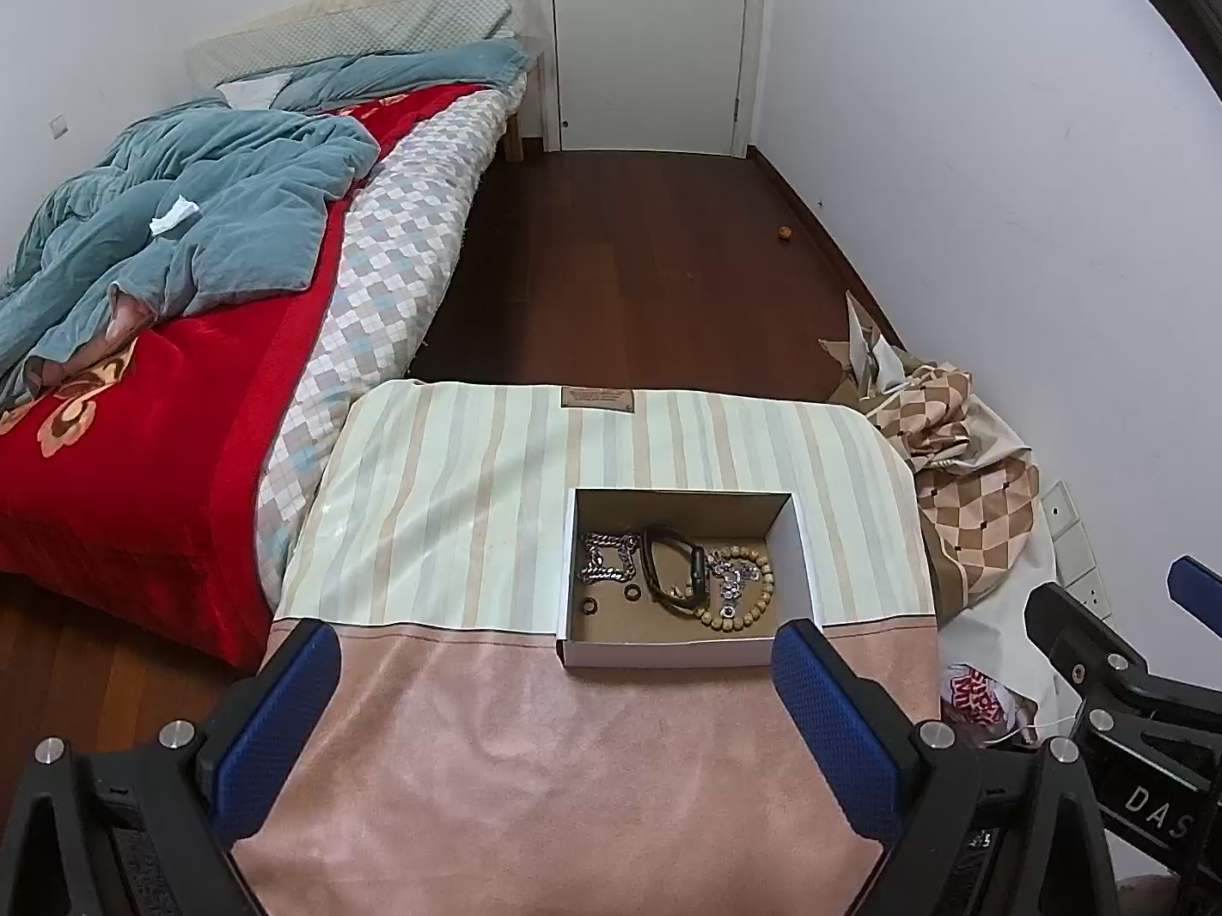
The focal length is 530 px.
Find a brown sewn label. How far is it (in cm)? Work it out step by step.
Position in the image: (575, 394)
Endpoints: (562, 395), (633, 401)
Apparent span = √((633 - 562)² + (401 - 395)²) = 71 px
Real span ≈ 7.4 cm
Distance = focal length · real span / apparent span = 530 · 7.4 / 71 = 55.2 cm
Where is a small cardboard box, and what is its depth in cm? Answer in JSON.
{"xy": [623, 619], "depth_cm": 40.5}
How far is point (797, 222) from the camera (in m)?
1.685
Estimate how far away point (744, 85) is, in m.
1.756
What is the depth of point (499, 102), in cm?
129.0
